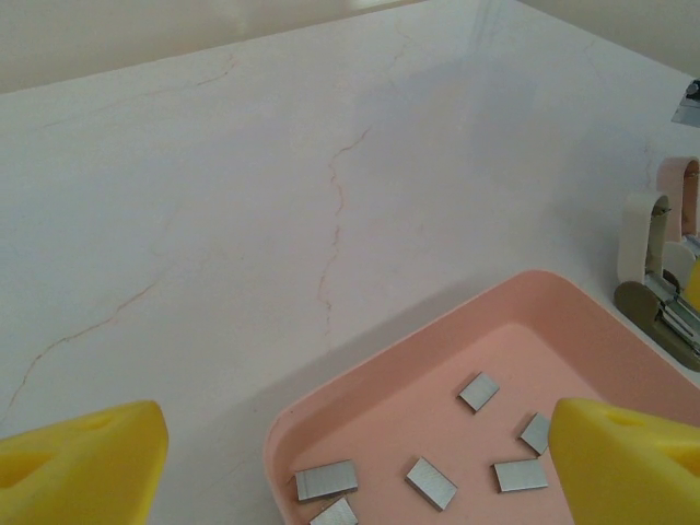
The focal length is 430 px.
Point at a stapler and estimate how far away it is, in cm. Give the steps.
Pixel: (648, 294)
Endpoints: (628, 197), (668, 352)
Span in pixels = √((668 - 628)² + (352 - 197)²) = 160 px
Physical span ≈ 9.7 cm
Distance = focal length × physical span / span in pixels = 430 × 9.7 / 160 = 26.1 cm
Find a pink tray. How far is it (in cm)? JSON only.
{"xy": [533, 333], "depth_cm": 25.4}
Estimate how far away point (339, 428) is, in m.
0.210
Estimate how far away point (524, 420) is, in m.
0.220
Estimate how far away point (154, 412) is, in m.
0.090
